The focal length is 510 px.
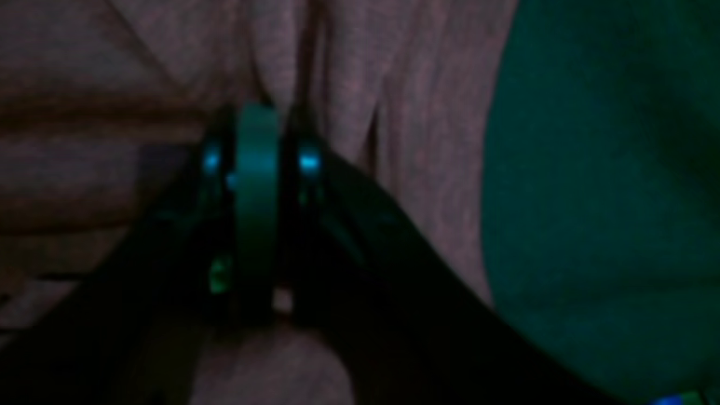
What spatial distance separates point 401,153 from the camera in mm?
135

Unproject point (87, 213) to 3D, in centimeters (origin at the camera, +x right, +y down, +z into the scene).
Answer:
(-6.3, 0.3, 10.9)

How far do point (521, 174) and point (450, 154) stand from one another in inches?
1.00

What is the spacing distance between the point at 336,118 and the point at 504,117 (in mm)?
54

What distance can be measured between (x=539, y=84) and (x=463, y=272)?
5.7 centimetres

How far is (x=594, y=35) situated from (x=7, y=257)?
163 millimetres

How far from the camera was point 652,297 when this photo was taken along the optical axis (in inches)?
7.55

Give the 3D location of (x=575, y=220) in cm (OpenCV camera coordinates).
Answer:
(6.4, 0.5, 16.9)

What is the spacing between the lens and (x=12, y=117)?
0.10 metres

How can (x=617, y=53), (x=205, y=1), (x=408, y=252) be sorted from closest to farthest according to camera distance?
(x=408, y=252) < (x=205, y=1) < (x=617, y=53)

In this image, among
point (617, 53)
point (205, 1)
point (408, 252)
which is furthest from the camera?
point (617, 53)

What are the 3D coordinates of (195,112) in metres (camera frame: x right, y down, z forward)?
(-0.038, -0.021, 0.113)

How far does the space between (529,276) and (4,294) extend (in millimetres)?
147

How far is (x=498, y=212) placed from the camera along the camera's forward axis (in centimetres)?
15.7

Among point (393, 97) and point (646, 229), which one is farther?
point (646, 229)

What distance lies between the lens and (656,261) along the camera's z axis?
7.35 inches

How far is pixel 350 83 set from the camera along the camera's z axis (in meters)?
0.12

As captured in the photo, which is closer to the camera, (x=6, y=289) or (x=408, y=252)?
(x=408, y=252)

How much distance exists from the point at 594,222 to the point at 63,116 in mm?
155

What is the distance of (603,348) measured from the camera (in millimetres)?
190

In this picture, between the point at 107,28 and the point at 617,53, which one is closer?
the point at 107,28

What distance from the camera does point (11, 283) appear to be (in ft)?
0.35

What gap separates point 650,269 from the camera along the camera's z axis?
0.19m
